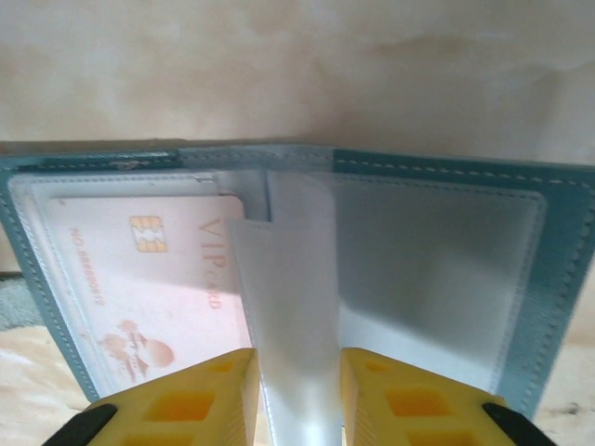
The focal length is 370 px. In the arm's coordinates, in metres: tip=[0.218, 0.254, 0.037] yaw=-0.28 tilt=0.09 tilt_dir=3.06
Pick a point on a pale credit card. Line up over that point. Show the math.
Pale credit card: at (147, 260)
Where the gripper would land: (303, 331)
Gap right in the picture: about -0.045 m
Gap up in the picture: about 0.017 m
Picture right, in the arm's axes = (cos(yaw), sin(yaw)) = (cos(-0.28), sin(-0.28)) = (0.961, -0.276)
Picture up, in the arm's axes = (-sin(yaw), cos(yaw)) = (0.276, 0.961)
Move = gap right * picture right + gap up * picture up = -0.045 * (0.961, -0.276) + 0.017 * (0.276, 0.961) = (-0.039, 0.029) m
Target = tip + move = (0.218, 0.254) + (-0.039, 0.029) = (0.179, 0.283) m
Length of the move = sqrt((-0.039)^2 + 0.029^2) = 0.049 m
Lined up before moving (within 0.02 m)? 0.049 >= 0.02, so no
